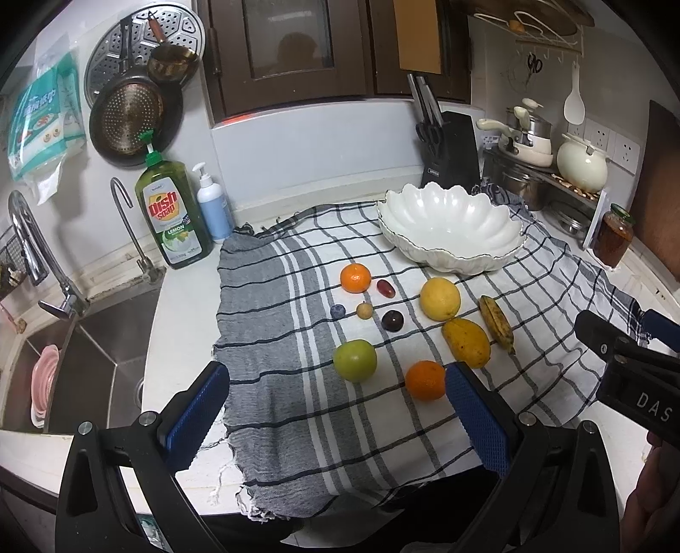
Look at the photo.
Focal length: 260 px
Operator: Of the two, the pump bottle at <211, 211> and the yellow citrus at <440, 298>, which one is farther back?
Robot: pump bottle
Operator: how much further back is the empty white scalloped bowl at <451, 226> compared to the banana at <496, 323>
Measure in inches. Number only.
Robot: 8.4
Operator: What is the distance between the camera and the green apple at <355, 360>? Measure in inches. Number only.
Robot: 10.5
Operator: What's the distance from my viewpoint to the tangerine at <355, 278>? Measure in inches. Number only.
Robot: 14.9
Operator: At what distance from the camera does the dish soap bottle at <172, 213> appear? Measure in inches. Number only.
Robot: 16.4
